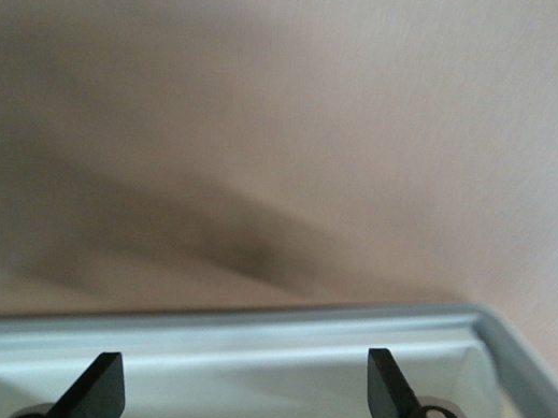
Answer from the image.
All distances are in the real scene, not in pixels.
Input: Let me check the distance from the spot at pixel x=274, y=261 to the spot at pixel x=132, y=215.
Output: roughly 71 millimetres
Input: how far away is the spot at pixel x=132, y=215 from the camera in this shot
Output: roughly 188 millimetres
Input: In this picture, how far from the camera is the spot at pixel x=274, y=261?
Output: roughly 206 millimetres
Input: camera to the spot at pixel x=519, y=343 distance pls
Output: roughly 200 millimetres
